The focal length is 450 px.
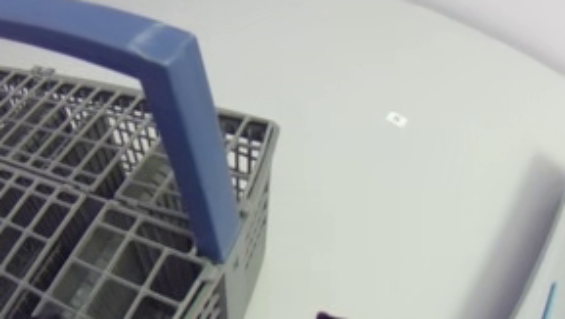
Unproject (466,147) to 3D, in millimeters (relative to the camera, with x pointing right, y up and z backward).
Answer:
(174, 14, -394)

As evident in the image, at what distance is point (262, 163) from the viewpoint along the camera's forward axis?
0.203 meters

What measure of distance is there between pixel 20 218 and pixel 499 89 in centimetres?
48.4

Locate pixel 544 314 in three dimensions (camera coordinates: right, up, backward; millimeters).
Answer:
(203, -105, -278)

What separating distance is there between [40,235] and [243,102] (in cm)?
27.2

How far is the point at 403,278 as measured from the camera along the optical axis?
297mm

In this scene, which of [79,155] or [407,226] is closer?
[79,155]

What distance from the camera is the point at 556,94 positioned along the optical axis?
1.554 ft

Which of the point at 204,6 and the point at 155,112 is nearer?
the point at 155,112

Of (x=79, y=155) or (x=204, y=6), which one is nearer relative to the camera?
(x=79, y=155)

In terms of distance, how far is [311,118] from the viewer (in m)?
0.406

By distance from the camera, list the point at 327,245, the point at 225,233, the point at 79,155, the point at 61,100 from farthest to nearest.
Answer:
the point at 327,245 > the point at 61,100 > the point at 79,155 > the point at 225,233

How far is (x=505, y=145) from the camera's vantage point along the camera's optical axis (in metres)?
0.400

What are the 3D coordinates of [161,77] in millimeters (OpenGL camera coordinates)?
(-29, 21, -107)

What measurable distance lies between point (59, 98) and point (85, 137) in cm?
4.9

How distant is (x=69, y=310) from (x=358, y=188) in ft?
0.825

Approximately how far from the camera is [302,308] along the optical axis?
0.912 ft

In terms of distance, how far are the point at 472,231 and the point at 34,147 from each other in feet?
1.025

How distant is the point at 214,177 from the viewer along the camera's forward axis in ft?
0.449

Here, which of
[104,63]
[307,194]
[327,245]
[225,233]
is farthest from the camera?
[307,194]

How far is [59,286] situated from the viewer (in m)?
0.150

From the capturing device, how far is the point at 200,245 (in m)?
0.158

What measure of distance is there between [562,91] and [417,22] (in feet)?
0.689
